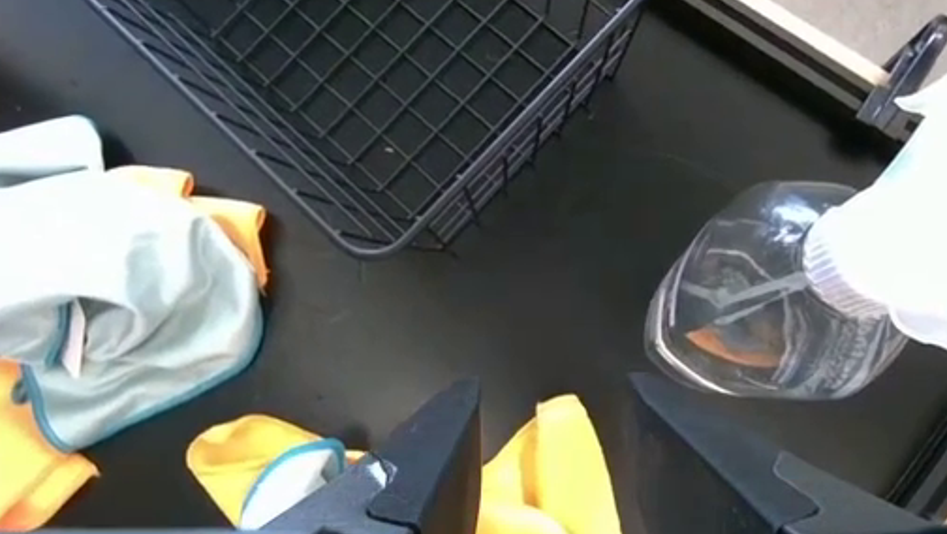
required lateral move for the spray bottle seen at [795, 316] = right
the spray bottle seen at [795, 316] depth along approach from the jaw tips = 8.7 centimeters
